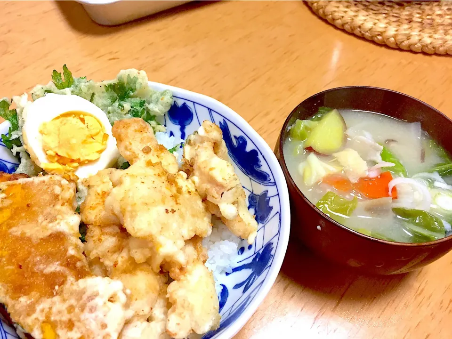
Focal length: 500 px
Operator: Estimate the camera's range to the halved boiled egg.
Robot: 25.1 cm.
Operator: What's the actual width across the halved boiled egg?
Robot: 4.1 cm.
Operator: gripper aperture needed for the egg white?
Robot: 4.1 cm.
Operator: How long would a straight line from the egg white at <55, 110> to the halved boiled egg at <68, 135> be?
Robot: 1.6 cm.
Operator: Estimate how far from the lens the egg white is.
Robot: 25.5 cm.
Operator: Need the fried chicken tempura piece at <156, 195>'s length.
Robot: 6.5 cm.
